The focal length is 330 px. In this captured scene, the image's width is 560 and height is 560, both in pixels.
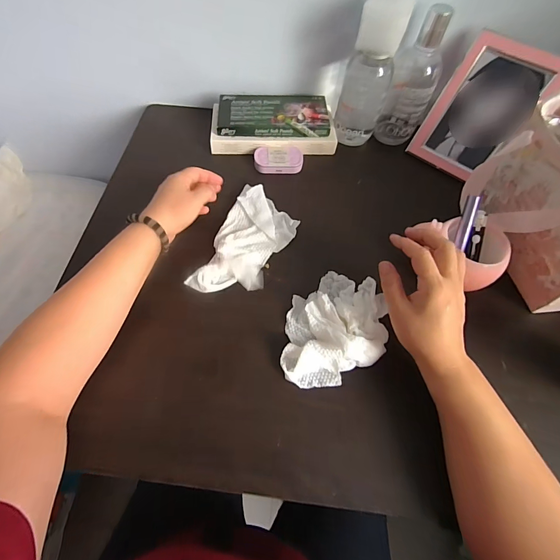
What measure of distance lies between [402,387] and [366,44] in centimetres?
44.4

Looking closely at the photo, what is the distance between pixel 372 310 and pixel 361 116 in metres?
0.331

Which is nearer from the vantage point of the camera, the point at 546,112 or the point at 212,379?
the point at 212,379

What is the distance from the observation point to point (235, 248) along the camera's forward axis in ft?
1.461

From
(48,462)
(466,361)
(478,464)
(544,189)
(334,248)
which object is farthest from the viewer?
(334,248)

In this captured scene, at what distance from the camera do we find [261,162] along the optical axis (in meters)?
0.527

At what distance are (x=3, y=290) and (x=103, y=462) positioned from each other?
0.453 m

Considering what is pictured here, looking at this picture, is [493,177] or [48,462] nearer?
[48,462]

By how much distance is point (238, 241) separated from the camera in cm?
45.0

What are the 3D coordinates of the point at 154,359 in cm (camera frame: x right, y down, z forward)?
(-14.6, 9.0, 37.4)

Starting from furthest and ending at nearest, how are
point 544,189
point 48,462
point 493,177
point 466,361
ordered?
point 493,177, point 544,189, point 466,361, point 48,462

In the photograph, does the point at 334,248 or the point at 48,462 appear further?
the point at 334,248

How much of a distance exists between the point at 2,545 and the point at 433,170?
647 mm

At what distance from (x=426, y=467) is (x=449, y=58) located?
568mm

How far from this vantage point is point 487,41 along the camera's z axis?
0.469 meters

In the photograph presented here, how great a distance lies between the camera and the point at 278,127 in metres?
0.533

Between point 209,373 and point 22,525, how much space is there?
19.5cm

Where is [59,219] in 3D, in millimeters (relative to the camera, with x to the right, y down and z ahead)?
(-465, -128, 652)

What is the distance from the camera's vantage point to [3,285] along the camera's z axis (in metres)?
0.580

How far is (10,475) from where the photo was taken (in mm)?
231

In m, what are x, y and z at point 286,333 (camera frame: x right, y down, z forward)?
(0.006, 0.063, 0.404)

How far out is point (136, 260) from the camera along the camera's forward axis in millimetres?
339

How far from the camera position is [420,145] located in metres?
0.564
